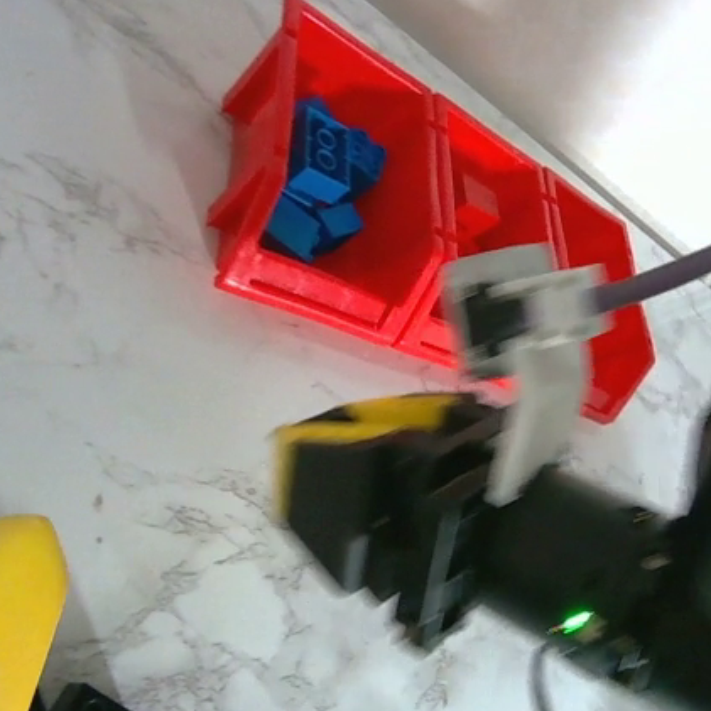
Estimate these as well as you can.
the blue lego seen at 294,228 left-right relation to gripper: left
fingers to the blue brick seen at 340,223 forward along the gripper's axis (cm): 33.0
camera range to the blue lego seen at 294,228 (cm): 38.6
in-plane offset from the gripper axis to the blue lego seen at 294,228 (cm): left 6.1; down 5.7
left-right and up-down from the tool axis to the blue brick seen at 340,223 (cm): left 3.7; down 6.3
